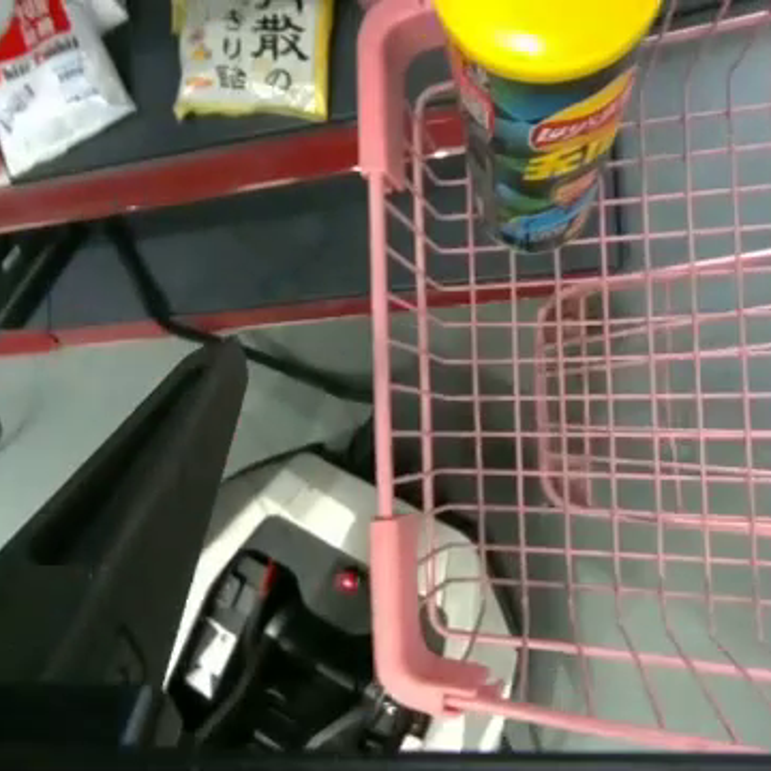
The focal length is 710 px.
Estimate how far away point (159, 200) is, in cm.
62.7
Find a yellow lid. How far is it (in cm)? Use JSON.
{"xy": [542, 41], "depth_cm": 19.8}
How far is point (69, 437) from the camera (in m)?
1.247
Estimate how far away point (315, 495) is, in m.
0.864
